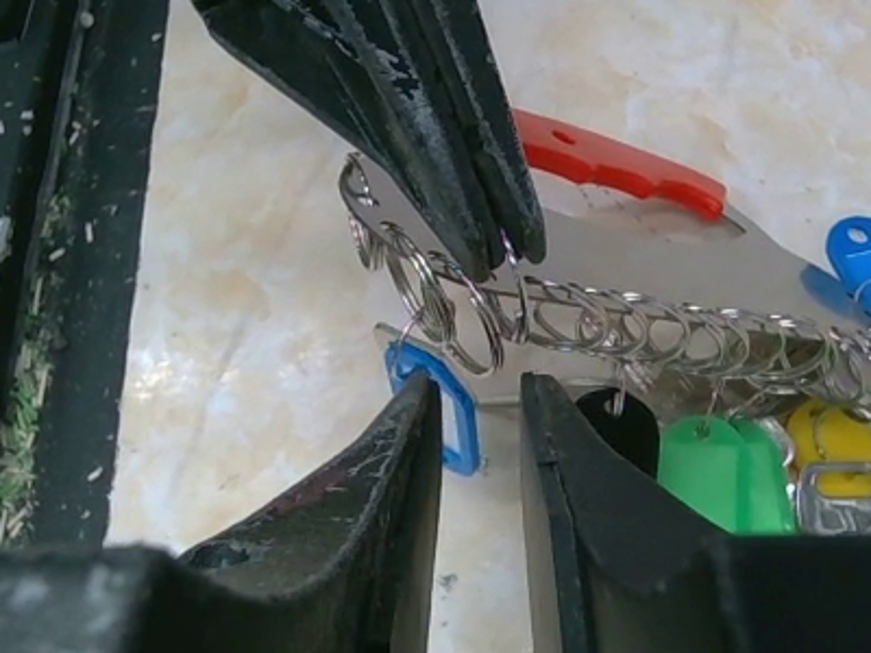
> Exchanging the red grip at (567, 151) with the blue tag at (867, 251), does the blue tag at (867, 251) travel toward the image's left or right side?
Left
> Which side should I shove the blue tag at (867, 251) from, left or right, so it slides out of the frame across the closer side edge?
Left
